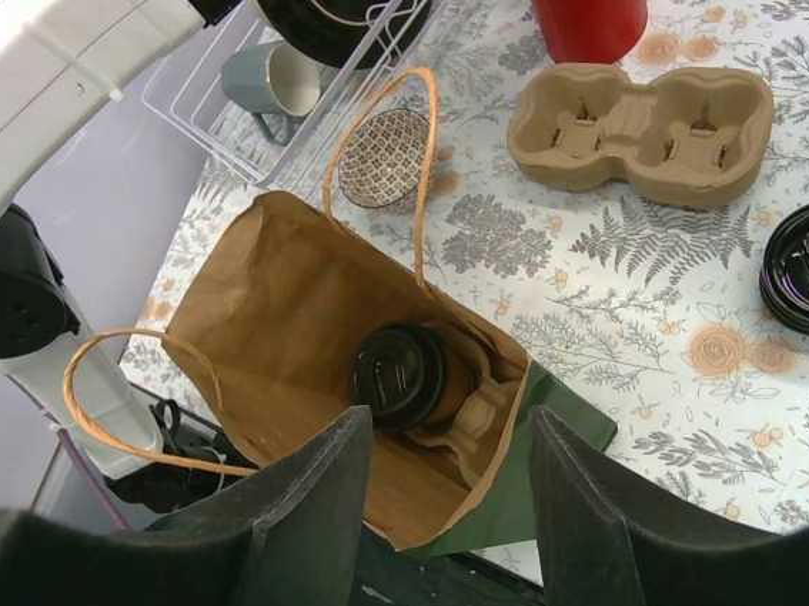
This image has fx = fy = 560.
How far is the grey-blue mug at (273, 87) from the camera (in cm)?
65.3
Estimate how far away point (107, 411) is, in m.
0.455
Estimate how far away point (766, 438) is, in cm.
43.2
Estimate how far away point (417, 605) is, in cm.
51.5
